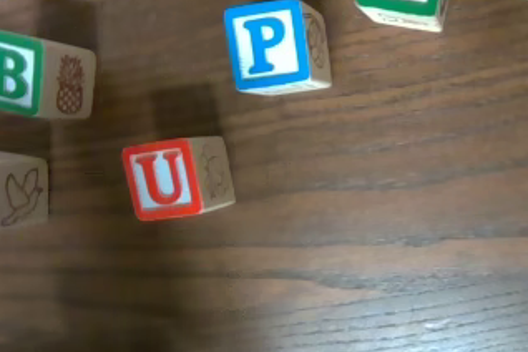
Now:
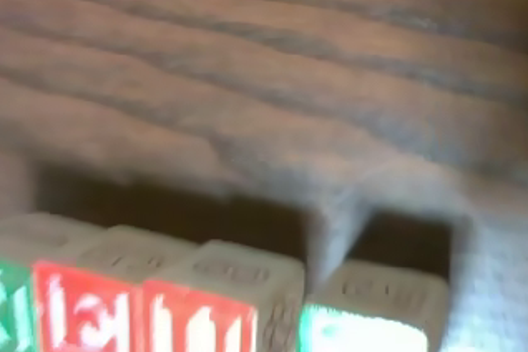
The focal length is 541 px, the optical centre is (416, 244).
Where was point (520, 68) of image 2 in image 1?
[107, 257]
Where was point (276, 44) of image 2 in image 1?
[3, 271]
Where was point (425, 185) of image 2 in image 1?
[89, 320]
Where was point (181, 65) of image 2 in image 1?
out of view
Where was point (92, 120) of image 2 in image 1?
out of view
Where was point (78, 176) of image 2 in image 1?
out of view
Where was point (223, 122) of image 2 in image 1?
out of view
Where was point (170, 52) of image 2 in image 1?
out of view
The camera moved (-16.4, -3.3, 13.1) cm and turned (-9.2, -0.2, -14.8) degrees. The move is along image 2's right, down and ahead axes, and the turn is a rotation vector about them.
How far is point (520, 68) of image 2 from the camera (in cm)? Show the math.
In image 1: (107, 257)
Lens distortion: small
Without the rotation = (107, 257) rotated by (9.2, 0.2, 14.8) degrees = (121, 90)
Shift in x = 121 - 520 = -399 px
Pixels from centre = 121 - 416 = -295 px
Depth = (focal length * move right - pixels from centre * move ahead) / shift = (541 * (-16.4) - (-295) * 13.1) / (-399) = (-8872.4 - (-3864.5)) / (-399) = -5007.9 / (-399) = 12.6 cm
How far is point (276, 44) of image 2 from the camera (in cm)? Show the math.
In image 1: (3, 271)
Lens distortion: too large to triangulate
Depth by eye: about 13.3 cm
